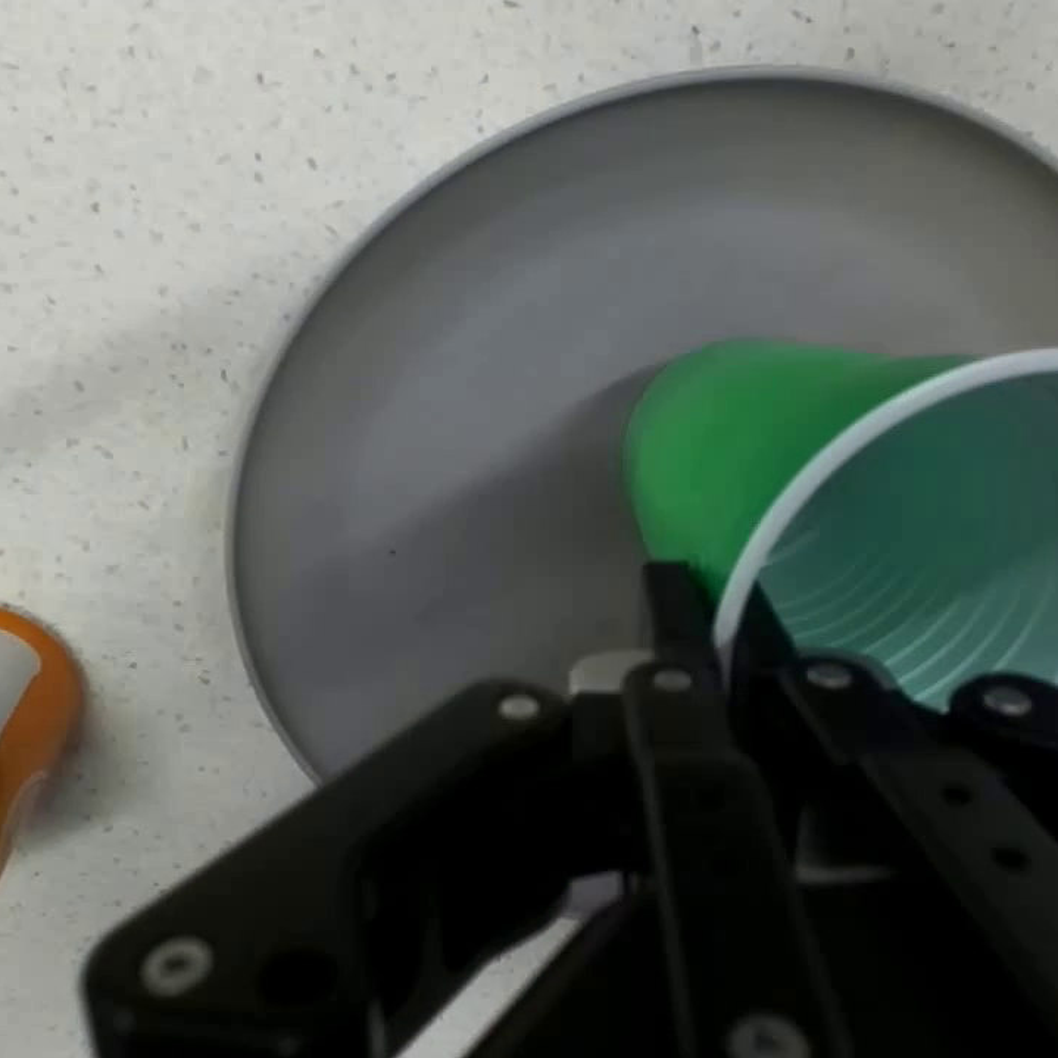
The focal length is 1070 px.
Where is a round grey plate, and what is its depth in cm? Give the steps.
Position in the image: (780, 203)
Opposite edges: (230, 568), (1036, 148)
Apparent size = √((1036 - 230)² + (568 - 148)²) = 909 px
Real size ≈ 22.4 cm
Depth = focal length × real size / apparent size = 1070 × 22.4 / 909 = 26.4 cm
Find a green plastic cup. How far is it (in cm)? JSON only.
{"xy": [1023, 512], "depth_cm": 20.2}
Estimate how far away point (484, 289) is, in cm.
27.0
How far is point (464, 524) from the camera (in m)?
0.301
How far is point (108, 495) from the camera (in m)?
0.294
